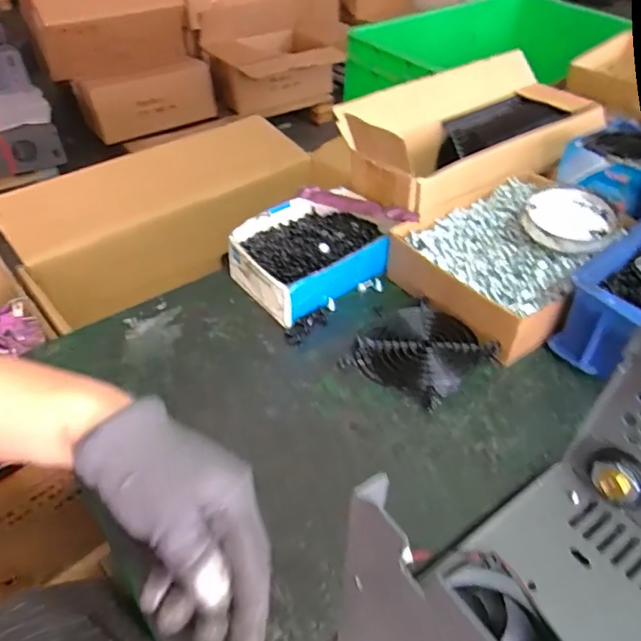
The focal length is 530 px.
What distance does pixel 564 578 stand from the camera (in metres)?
0.323

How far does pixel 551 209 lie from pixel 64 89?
2287 mm

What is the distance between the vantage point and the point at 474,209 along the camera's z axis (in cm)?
56.4

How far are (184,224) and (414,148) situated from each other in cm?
46.0

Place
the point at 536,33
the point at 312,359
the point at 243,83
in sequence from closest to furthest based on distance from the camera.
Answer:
the point at 312,359 → the point at 536,33 → the point at 243,83

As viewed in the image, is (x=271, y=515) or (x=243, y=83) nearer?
(x=271, y=515)

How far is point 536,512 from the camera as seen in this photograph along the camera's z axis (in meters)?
0.348

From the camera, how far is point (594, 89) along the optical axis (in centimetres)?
68.5

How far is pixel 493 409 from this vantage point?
43.1 cm

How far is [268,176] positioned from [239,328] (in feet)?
1.707

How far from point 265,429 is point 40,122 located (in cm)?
190.2

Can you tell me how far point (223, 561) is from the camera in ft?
0.930

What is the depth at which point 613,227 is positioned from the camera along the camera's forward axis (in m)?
0.521

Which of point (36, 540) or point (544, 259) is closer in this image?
point (544, 259)

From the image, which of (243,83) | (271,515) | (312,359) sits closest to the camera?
(271,515)

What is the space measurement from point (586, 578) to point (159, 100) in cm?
224.1

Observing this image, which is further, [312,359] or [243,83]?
[243,83]

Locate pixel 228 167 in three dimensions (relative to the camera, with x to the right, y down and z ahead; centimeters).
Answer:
(-16.3, -27.0, 94.1)

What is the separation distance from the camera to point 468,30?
1.204m

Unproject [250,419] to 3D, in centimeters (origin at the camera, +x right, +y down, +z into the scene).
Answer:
(-5.6, 8.0, 43.0)

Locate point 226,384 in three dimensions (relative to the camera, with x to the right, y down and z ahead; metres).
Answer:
(-0.080, 0.055, 0.454)

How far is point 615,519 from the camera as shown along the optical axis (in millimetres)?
350

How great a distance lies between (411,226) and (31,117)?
1.827 meters
